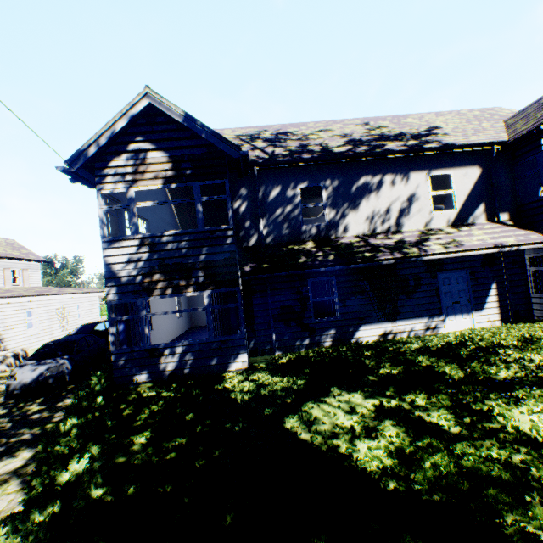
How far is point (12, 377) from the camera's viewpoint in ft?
31.7

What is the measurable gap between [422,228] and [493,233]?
7.51 feet

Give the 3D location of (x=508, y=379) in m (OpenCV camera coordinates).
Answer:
(5.40, 2.47, 6.19)

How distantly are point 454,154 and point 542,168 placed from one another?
108 inches

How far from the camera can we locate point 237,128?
1515cm

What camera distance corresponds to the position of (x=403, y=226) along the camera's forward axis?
33.6ft

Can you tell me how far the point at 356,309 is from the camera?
10.0 meters

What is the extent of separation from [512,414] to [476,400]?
1.99ft

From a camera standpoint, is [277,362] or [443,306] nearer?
[277,362]

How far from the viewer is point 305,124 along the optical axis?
1516 cm

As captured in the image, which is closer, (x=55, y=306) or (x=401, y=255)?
(x=401, y=255)

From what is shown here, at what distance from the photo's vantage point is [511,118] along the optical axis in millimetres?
12273

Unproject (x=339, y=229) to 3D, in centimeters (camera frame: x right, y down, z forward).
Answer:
(254, -156, 1009)

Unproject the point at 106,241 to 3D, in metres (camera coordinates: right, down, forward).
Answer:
(-5.18, -0.95, 8.52)

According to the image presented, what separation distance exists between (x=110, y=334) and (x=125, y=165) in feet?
17.6

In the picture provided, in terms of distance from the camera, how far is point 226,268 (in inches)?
342

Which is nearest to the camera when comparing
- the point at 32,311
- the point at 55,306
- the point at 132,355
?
the point at 132,355

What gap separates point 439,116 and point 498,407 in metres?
15.4

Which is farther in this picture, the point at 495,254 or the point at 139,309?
the point at 495,254

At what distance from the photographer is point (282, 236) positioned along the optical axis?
998 cm

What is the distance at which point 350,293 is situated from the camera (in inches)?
394

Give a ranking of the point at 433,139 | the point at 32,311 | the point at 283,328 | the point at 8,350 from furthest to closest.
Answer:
the point at 32,311 > the point at 8,350 > the point at 433,139 > the point at 283,328

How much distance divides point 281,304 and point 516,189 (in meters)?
10.1
